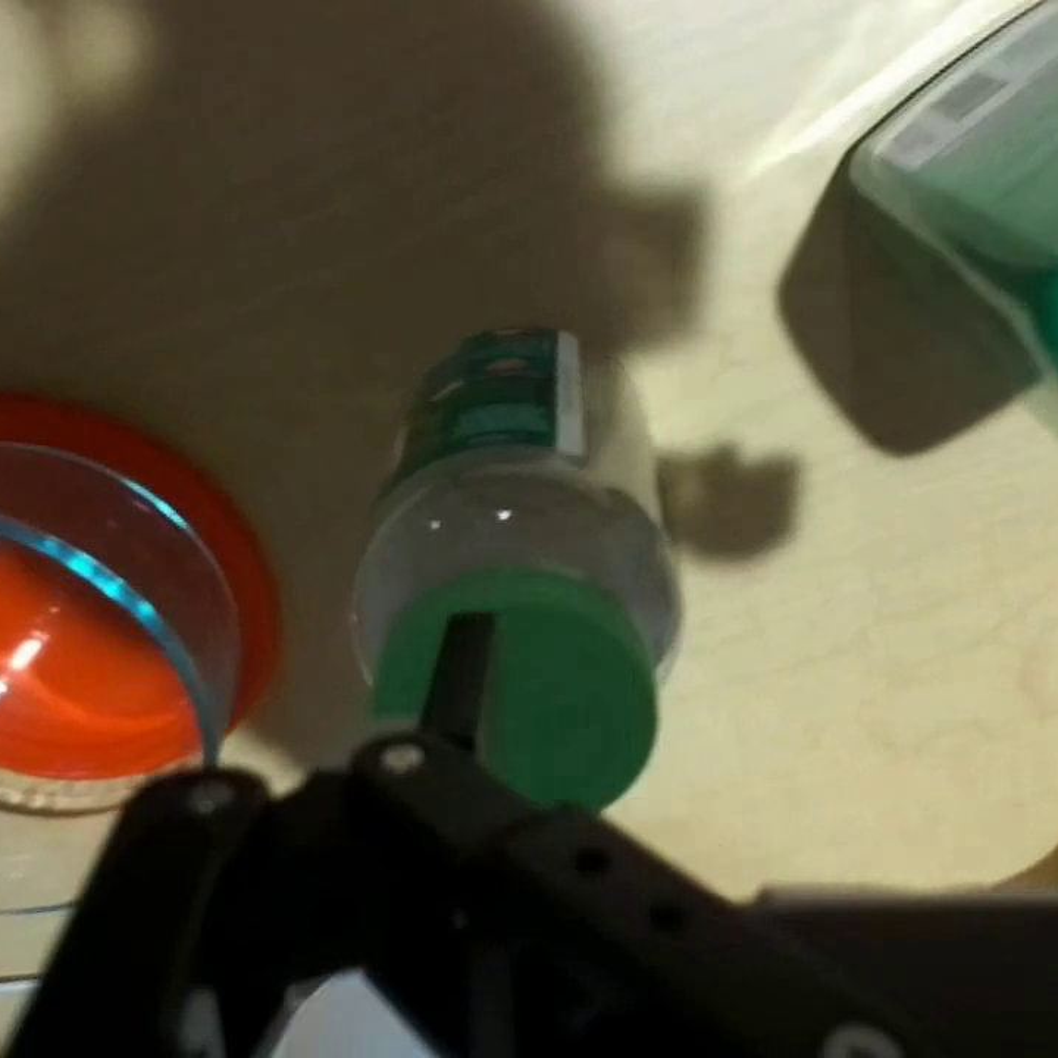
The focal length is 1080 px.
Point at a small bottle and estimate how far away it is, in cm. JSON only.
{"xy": [515, 534], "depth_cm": 22.6}
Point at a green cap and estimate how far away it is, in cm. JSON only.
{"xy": [567, 722], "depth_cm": 21.6}
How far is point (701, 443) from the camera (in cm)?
36.7
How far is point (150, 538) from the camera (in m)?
0.33
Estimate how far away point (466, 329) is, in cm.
34.7
